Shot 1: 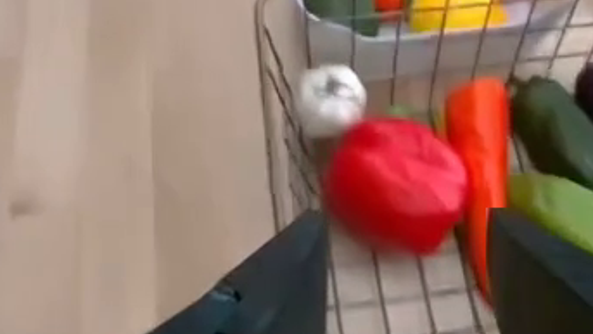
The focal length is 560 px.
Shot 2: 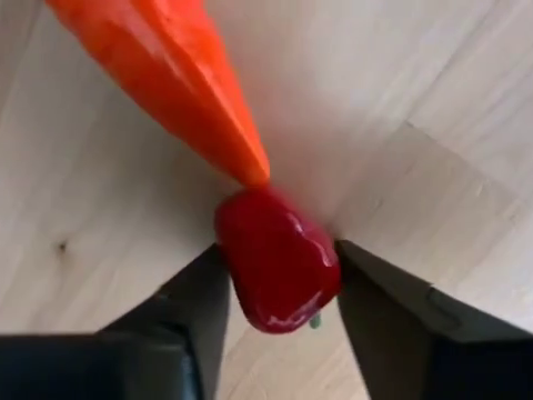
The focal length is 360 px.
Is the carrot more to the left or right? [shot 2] left
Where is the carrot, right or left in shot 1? right
